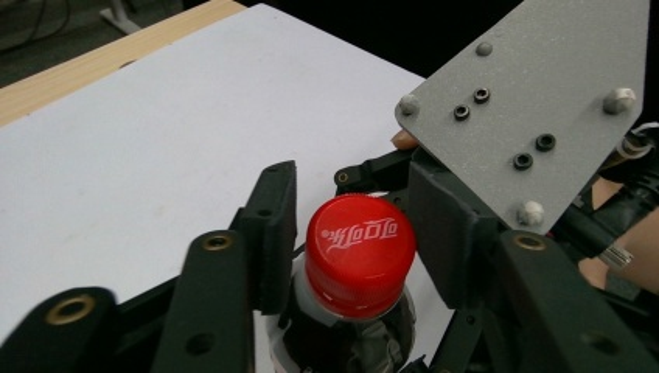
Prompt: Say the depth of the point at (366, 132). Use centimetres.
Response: ~42.7 cm.

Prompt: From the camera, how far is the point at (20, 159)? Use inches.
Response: ~13.6 in.

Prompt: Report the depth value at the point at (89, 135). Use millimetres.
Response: ~373 mm.

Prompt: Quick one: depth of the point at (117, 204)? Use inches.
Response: ~12.9 in.

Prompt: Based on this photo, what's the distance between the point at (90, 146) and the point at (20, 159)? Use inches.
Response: ~2.5 in.

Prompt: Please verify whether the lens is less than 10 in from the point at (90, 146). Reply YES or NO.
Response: NO.

